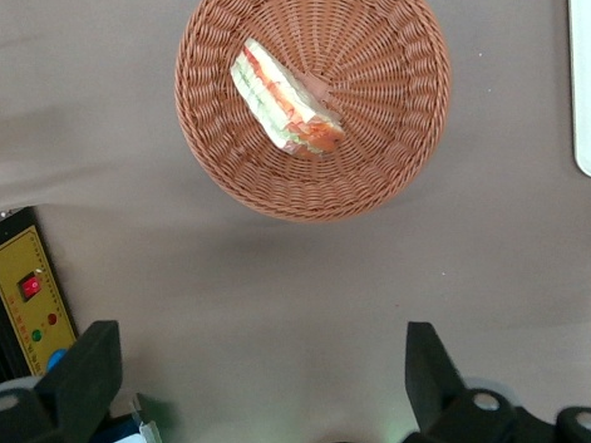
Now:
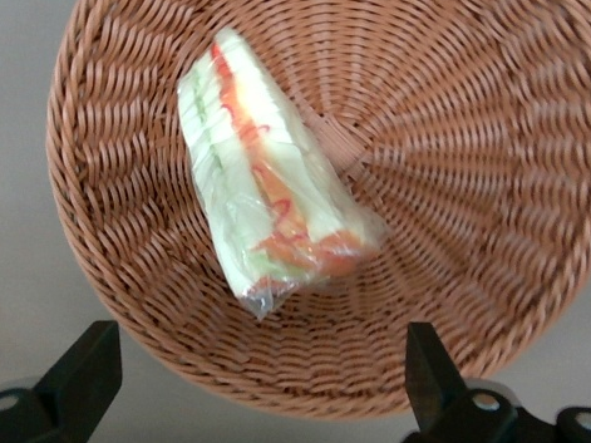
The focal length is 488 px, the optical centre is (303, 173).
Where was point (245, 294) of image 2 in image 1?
[283, 146]
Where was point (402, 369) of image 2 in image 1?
[366, 190]
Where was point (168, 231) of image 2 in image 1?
[238, 147]
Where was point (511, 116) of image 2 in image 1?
[400, 54]
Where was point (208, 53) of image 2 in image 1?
[242, 52]
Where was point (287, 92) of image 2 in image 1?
[285, 64]
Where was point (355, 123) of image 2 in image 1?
[321, 73]
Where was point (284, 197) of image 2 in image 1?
[291, 108]
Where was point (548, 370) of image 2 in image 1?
[452, 186]
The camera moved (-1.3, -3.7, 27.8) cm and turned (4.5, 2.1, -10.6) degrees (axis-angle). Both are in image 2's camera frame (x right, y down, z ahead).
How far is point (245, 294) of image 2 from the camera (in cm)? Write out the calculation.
Same point in image 1: (283, 146)
Lens distortion: small
Corrected for the turn = (283, 146) rotated by (-4.5, -2.1, 10.6) degrees = (267, 179)
Disparity in y = 179 - 294 = -115 px
Pixels from centre = 179 - 173 = 6 px
Depth = (focal length * move down - pixels from centre * move ahead) / disparity = (488 * (-3.7) - 6 * 27.8) / (-115) = (-1805.6 - 166.8) / (-115) = -1972.4 / (-115) = 17.2 cm
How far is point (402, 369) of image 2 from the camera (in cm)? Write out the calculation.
Same point in image 1: (366, 190)
Lens distortion: small
Corrected for the turn = (366, 190) rotated by (-4.5, -2.1, 10.6) degrees = (341, 238)
Disparity in y = 238 - 369 = -131 px
Pixels from centre = 238 - 173 = 65 px
Depth = (focal length * move down - pixels from centre * move ahead) / disparity = (488 * (-3.7) - 65 * 27.8) / (-131) = (-1805.6 - 1807) / (-131) = -3612.6 / (-131) = 27.6 cm
